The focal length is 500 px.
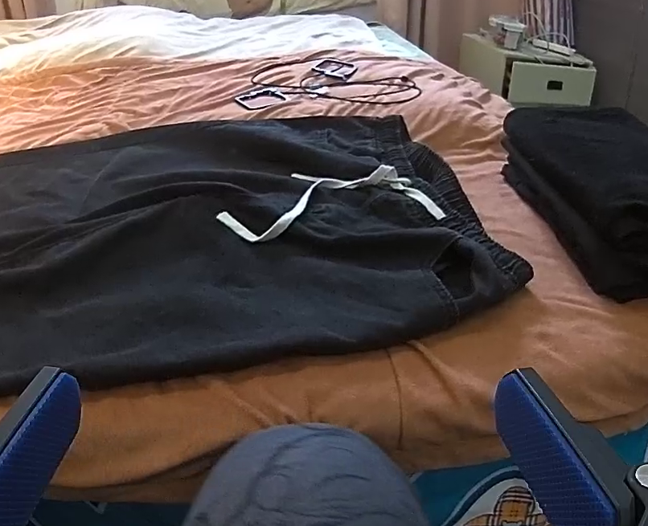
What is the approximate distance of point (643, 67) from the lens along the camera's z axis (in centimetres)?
141.3

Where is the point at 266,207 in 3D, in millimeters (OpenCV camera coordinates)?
(-57, -55, 502)

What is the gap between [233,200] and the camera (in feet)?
1.684

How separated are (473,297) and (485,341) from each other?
0.124 ft

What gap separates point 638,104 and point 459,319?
159.7cm

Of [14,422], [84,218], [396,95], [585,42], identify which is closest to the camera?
[14,422]

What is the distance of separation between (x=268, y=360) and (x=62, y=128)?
592 mm

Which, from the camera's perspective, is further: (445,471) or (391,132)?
(391,132)

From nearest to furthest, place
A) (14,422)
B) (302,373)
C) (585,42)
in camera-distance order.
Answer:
(14,422) < (302,373) < (585,42)

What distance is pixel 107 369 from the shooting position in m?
0.328

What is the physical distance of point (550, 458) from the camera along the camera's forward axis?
0.288 ft

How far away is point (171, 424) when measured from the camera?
322mm

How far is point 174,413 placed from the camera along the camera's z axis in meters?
0.326

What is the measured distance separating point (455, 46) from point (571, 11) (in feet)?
1.702

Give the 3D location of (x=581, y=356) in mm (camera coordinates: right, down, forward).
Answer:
(214, 80, 377)

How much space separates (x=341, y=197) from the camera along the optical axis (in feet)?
1.753

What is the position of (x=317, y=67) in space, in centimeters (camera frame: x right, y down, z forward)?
(-0.9, -35.3, 87.0)

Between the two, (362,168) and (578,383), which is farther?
(362,168)

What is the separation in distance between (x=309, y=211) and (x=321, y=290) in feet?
0.381

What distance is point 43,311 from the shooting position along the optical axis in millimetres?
374

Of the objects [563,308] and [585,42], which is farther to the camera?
[585,42]

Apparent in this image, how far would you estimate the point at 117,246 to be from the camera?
449mm

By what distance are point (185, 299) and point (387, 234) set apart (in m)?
0.190
